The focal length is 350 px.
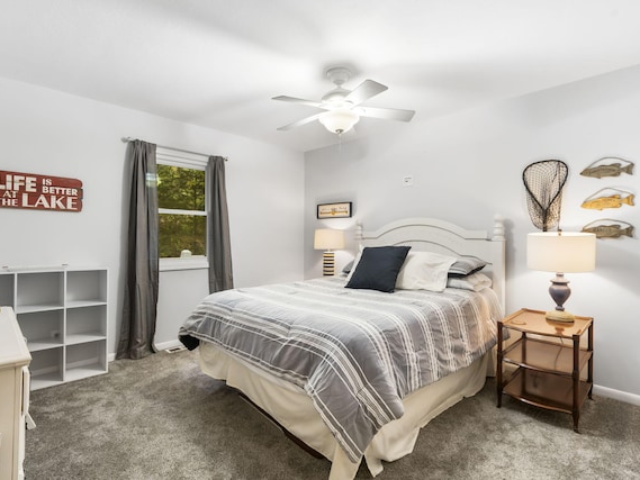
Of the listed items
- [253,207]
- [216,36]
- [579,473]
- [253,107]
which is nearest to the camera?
[579,473]

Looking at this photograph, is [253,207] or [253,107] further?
[253,207]

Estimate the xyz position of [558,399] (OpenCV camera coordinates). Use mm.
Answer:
(1523, 1022, 2259)

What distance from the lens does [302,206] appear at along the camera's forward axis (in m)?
4.96

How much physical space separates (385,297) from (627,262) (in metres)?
1.74

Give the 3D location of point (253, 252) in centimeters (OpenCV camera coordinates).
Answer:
(-84, 16, 437)

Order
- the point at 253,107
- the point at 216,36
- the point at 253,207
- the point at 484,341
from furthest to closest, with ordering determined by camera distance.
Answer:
the point at 253,207 → the point at 253,107 → the point at 484,341 → the point at 216,36

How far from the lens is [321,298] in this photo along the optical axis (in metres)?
2.55

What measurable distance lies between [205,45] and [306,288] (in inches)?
77.2

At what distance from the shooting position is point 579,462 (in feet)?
6.02

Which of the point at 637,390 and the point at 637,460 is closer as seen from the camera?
the point at 637,460

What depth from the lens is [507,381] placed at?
253 cm

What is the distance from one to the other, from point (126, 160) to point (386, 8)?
2.71m

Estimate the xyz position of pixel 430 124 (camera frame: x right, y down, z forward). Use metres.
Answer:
(1.14, -1.21, 3.64)

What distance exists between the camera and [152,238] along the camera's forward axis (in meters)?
3.41

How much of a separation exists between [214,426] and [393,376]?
1.17 meters

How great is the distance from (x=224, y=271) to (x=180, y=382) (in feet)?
4.67

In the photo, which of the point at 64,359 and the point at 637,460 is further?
the point at 64,359

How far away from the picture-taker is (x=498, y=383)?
2423mm

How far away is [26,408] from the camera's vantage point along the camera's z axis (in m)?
1.13

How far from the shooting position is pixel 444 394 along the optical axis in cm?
231

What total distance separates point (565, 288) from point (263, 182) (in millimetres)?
3342

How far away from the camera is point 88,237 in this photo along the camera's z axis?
3.12m
